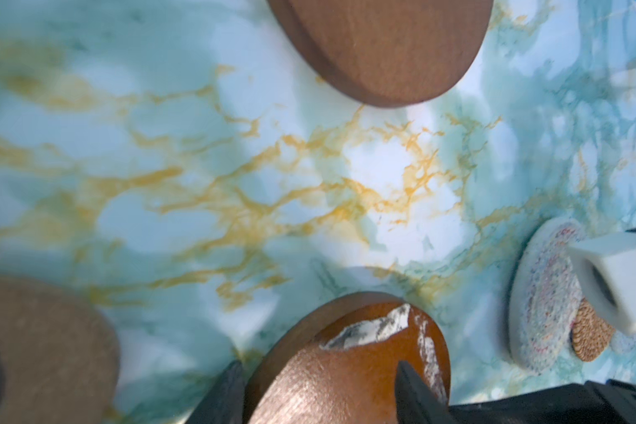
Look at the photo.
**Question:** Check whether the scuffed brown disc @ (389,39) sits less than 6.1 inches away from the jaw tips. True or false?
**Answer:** True

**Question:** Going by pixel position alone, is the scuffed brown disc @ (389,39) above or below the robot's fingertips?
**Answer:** Above

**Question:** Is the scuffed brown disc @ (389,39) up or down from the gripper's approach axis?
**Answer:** Up

